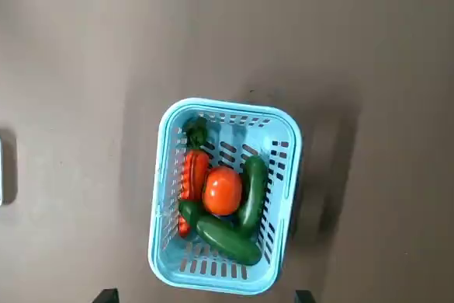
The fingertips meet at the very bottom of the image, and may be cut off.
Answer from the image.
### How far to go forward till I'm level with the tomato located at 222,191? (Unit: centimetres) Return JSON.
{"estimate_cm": 35.0}

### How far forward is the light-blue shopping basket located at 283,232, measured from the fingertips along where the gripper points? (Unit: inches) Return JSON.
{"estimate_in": 11.0}

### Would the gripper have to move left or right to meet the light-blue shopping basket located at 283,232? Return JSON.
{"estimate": "right"}

